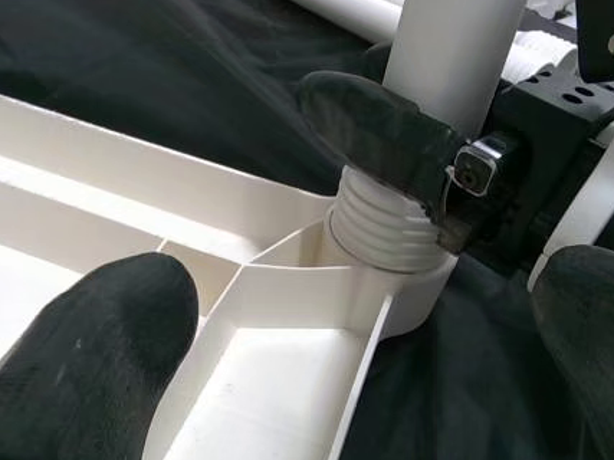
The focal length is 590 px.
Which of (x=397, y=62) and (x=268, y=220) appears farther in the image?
(x=268, y=220)

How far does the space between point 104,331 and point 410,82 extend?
12.9 centimetres

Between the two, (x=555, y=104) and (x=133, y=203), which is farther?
(x=133, y=203)

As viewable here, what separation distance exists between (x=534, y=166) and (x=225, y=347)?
11.7 centimetres

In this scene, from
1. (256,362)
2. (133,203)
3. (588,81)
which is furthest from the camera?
(133,203)

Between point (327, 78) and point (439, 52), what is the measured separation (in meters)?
0.038

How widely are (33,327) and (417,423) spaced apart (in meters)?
0.188

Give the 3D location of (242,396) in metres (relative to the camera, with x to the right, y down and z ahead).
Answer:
(-0.021, 0.055, 0.193)

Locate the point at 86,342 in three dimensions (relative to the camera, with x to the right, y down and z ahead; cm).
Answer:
(-2.6, 1.3, 6.8)

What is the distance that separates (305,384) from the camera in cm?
20.0

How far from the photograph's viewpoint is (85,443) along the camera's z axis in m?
0.063

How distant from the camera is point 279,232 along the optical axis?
26.4 centimetres

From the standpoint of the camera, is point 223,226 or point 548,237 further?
point 223,226

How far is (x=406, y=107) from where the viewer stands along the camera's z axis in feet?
0.560

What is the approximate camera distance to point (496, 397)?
0.244m

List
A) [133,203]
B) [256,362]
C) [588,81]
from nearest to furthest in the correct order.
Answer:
[588,81] → [256,362] → [133,203]

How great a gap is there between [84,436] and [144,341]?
0.066ft

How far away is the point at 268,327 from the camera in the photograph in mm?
216

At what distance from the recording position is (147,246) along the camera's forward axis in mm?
225

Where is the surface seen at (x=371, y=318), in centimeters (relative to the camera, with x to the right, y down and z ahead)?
(2.5, 3.4, 22.6)

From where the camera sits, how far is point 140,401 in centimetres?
8.0

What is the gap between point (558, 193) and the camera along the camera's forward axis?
0.160 metres
